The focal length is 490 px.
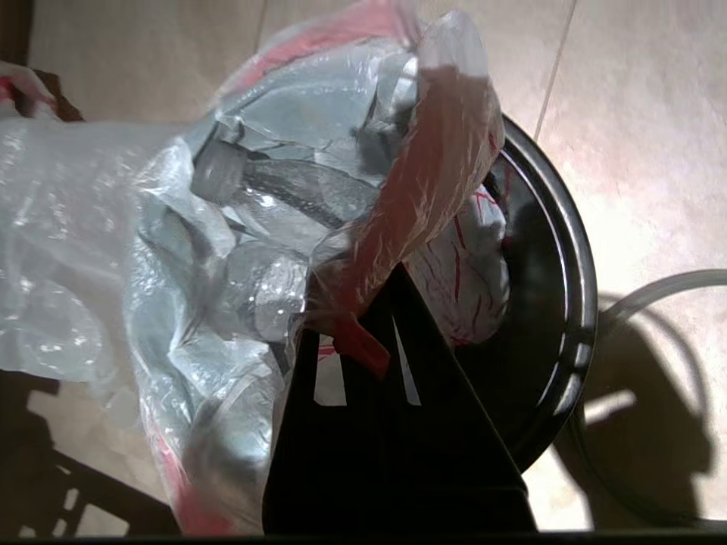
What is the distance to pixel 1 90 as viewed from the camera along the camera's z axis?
0.480 metres

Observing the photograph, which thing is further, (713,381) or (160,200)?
(713,381)

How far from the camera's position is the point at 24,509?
0.648 m

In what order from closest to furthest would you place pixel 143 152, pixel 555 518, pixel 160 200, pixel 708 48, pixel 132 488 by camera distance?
pixel 160 200 → pixel 143 152 → pixel 708 48 → pixel 555 518 → pixel 132 488

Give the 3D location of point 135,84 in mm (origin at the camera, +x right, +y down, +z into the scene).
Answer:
(-278, -229, 566)

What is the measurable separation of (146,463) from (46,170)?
0.408 meters

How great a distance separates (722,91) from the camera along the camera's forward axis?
0.456 m

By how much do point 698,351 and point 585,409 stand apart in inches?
4.54

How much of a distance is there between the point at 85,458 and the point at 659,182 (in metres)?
0.746

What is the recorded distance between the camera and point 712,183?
18.32 inches

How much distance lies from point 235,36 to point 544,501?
0.615m

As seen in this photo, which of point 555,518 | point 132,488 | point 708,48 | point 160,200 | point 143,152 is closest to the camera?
point 160,200

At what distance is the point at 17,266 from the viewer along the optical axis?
39.5 cm

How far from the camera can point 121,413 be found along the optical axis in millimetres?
495

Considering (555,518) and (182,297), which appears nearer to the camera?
(182,297)

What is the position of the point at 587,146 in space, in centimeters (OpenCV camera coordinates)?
(21.1, -12.0, 48.0)

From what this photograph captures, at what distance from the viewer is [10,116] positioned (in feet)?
1.580

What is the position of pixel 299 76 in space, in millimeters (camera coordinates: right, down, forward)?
(-26, -80, 195)

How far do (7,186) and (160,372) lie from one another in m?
0.266

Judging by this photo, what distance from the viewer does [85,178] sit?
1.257ft

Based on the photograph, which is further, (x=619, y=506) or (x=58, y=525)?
(x=58, y=525)

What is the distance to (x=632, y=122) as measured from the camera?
18.52 inches

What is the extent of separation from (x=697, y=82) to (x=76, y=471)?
0.836 meters
